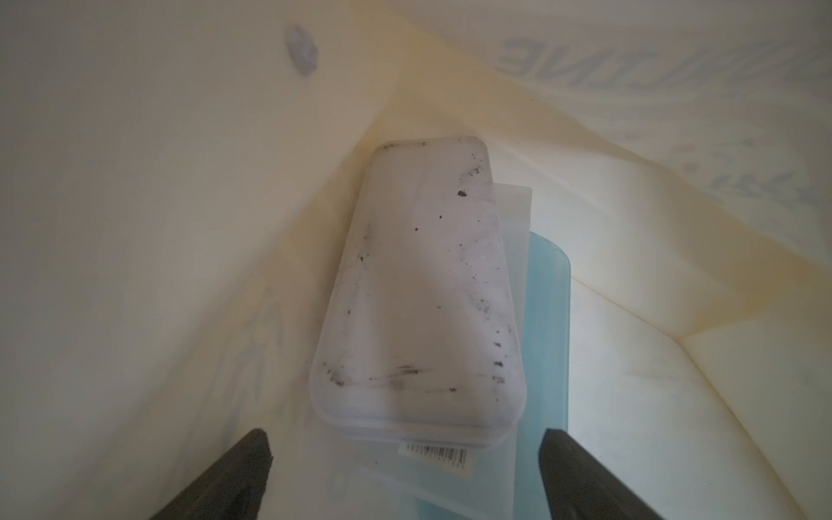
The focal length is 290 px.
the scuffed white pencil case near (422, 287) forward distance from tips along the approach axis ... 42 mm
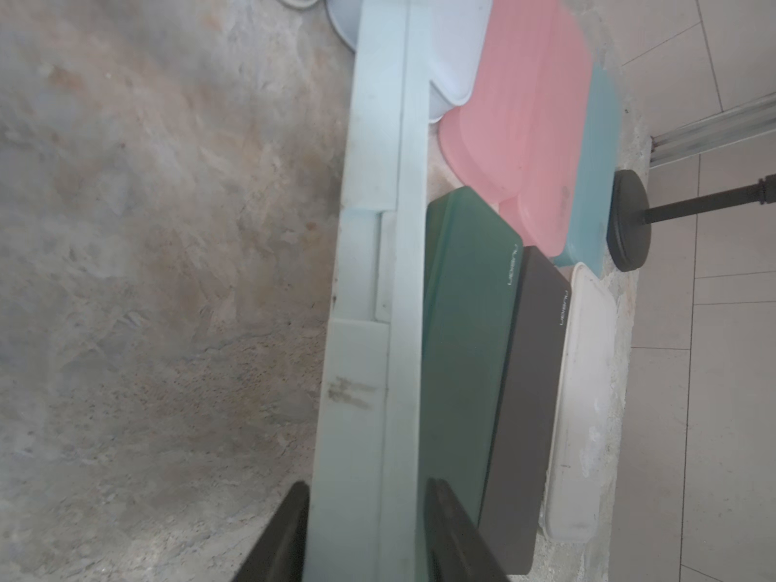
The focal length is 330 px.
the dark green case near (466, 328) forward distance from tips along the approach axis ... 100 mm
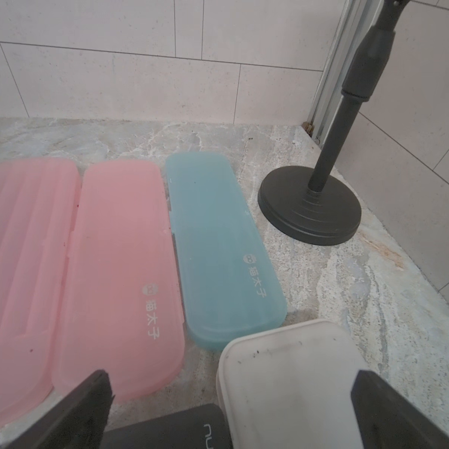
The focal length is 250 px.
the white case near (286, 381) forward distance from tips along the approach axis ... 39 mm
